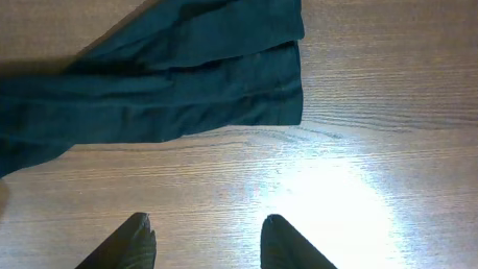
The fingertips would come level with the garment near (194, 72) after a forward move of 23.0cm.
